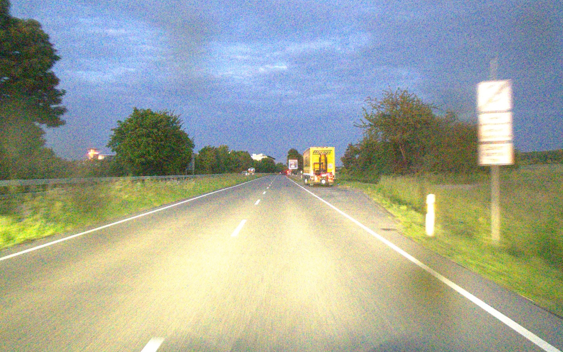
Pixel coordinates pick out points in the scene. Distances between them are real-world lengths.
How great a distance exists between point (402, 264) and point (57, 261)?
5.84 metres

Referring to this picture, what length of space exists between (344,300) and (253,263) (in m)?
2.82

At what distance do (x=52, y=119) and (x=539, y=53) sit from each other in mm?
36331

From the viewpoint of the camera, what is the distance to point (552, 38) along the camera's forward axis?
1008 centimetres

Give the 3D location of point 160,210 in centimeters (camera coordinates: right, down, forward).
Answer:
(-467, 128, 1996)

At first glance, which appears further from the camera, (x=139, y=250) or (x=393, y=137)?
(x=393, y=137)

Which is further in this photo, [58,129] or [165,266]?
[58,129]

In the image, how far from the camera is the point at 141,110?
7870 cm

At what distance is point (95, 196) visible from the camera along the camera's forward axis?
1873 centimetres

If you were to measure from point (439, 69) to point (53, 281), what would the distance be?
8370 mm

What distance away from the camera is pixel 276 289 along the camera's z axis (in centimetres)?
681

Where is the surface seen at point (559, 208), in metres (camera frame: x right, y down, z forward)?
(6.86, 0.77, 12.45)

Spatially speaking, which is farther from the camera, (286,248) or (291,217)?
(291,217)

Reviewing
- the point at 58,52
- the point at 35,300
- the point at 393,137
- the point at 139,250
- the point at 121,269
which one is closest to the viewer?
the point at 35,300

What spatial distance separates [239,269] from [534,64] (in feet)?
23.4

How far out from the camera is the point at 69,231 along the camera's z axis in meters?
12.8

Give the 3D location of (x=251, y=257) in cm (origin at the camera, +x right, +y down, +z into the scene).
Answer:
(-55, 141, 937)

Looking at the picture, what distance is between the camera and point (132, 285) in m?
7.02

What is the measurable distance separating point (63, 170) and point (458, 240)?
249ft

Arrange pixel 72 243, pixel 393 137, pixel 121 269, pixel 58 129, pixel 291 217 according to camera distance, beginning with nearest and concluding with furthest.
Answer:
pixel 121 269
pixel 72 243
pixel 291 217
pixel 58 129
pixel 393 137

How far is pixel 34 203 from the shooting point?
13.7m

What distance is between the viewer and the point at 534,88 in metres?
10.4

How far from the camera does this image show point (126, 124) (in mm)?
78722
